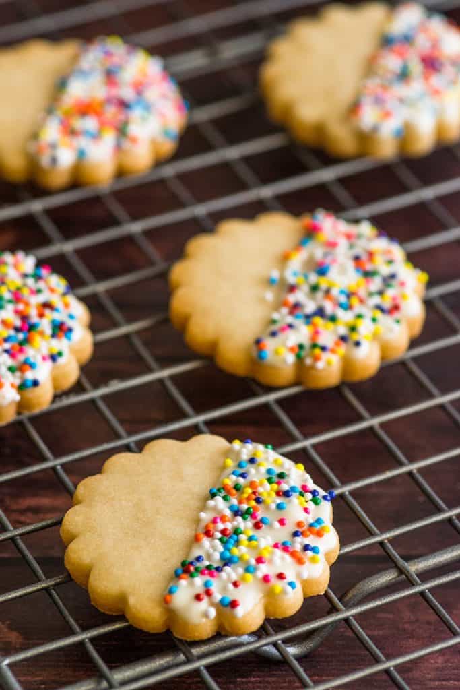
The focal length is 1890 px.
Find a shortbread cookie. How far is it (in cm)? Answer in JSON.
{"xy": [199, 536], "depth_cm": 40.7}
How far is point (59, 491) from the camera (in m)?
0.440
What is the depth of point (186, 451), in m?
0.431
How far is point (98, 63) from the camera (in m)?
0.532
